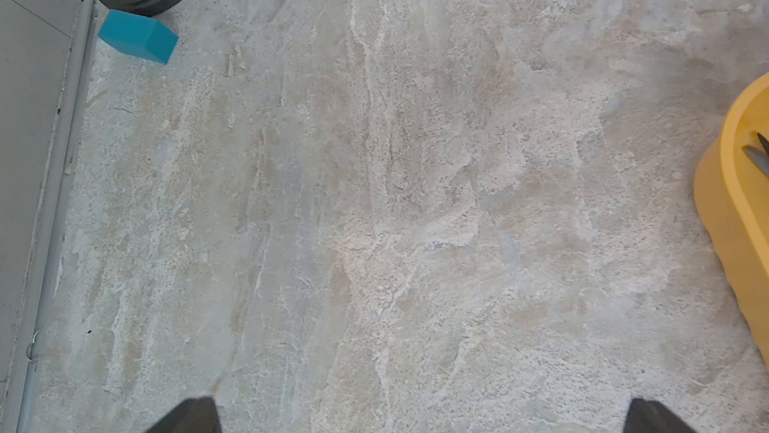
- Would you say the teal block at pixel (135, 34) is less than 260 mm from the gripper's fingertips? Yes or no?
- no
